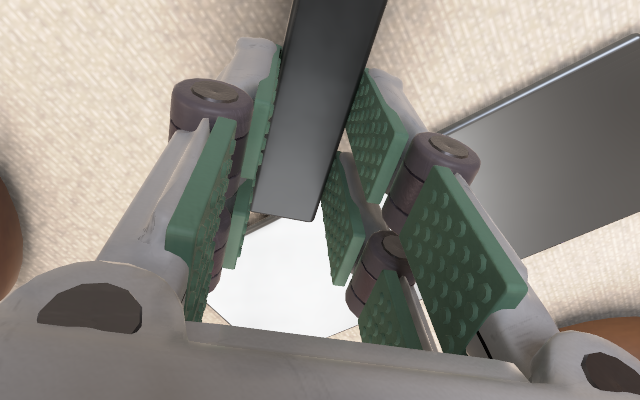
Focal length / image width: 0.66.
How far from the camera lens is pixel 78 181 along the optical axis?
181mm

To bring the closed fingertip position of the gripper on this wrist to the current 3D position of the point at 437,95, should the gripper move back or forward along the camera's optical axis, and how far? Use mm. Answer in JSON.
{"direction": "forward", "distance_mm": 39}

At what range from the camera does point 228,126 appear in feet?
0.25

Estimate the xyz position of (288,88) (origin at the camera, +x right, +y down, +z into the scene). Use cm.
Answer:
(-0.9, -3.3, 12.7)

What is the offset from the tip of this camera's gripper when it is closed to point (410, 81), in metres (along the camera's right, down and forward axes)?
(0.040, -0.032, 0.035)

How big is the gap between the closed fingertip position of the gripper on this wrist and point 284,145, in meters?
0.01

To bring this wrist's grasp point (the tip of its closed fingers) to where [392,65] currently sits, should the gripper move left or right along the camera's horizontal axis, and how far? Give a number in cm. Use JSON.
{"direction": "right", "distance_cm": 3.2}

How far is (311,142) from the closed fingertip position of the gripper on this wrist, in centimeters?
1.1

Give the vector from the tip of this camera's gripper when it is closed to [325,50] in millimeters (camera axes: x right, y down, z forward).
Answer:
(6, -29, -7)

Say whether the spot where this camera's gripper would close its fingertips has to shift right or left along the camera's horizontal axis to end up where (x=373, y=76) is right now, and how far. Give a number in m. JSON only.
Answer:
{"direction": "right", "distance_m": 0.021}

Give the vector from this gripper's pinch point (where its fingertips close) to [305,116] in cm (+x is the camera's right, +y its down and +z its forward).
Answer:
(0.0, -1.2, 0.4)

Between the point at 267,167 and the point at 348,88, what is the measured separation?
3.7cm

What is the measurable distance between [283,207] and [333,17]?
6.6cm

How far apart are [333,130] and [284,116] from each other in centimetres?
1.6

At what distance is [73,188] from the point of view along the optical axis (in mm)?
182

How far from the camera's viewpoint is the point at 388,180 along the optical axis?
10.2cm

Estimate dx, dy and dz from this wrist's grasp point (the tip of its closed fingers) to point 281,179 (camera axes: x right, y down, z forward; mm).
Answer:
(-8, 7, 17)

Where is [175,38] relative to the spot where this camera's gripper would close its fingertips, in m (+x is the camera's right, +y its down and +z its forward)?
(-0.046, -0.043, 0.021)

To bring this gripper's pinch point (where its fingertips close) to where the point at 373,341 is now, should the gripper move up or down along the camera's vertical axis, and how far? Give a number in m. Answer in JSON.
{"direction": "down", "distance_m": 0.047}

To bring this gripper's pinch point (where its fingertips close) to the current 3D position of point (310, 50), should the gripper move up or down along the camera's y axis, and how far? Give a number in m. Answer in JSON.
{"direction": "up", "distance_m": 0.029}
